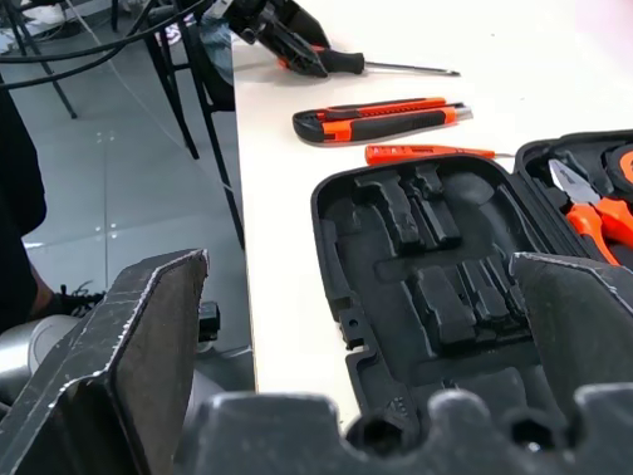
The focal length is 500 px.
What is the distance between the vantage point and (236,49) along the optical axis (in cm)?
58.1

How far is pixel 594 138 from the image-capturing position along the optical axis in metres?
0.37

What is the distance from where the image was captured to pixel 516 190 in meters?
0.33

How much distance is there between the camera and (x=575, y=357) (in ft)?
0.25

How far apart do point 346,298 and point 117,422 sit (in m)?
0.23

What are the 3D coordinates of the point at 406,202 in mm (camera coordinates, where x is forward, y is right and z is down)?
(342, 62, -24)

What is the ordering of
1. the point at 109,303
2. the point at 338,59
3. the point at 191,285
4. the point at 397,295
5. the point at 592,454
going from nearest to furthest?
1. the point at 592,454
2. the point at 109,303
3. the point at 191,285
4. the point at 397,295
5. the point at 338,59

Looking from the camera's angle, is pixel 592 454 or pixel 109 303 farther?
pixel 109 303

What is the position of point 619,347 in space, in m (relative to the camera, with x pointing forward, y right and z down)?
(0.066, 0.042, 0.015)

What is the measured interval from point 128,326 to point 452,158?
328 millimetres

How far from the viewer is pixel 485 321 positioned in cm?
27.9

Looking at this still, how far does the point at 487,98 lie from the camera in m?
0.49

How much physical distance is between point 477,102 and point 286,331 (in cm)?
31.4

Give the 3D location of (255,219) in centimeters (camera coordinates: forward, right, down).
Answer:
(37.8, -4.6, -1.4)

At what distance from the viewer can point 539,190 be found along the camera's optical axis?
0.33 meters

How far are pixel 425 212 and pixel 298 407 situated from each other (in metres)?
0.30

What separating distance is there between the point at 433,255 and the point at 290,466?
0.29 m

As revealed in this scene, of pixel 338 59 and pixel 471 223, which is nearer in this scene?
pixel 471 223

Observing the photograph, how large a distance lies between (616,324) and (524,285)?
1.18 inches

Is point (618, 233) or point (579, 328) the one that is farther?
point (618, 233)

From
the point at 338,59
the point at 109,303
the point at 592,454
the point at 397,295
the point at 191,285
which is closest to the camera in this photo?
the point at 592,454

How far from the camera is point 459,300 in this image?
0.29 meters

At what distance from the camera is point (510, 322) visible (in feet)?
0.92
